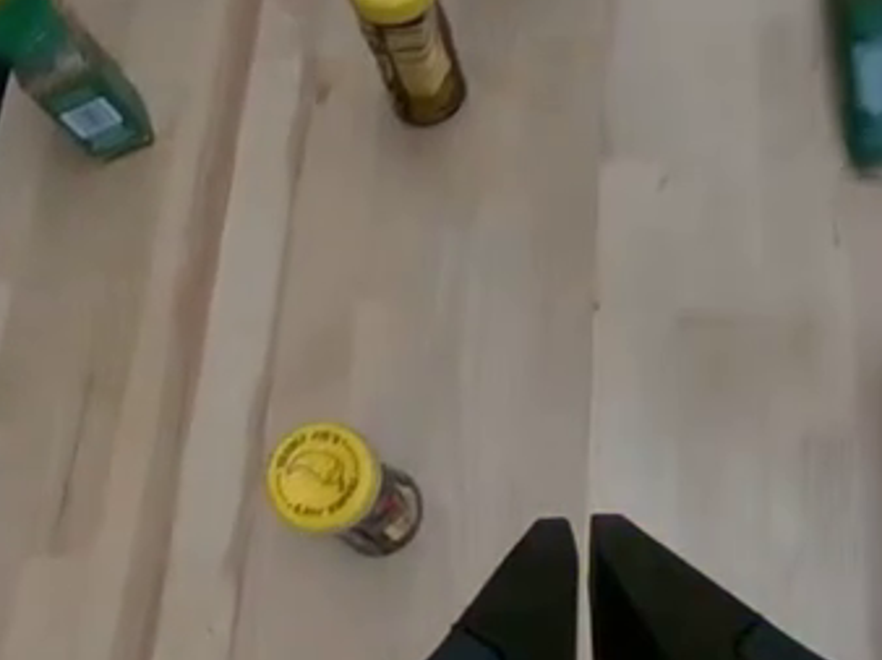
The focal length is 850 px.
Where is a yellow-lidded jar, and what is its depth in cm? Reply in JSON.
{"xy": [400, 19], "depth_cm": 44.1}
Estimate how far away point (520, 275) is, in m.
0.495
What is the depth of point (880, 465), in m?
0.436
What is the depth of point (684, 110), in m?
0.509
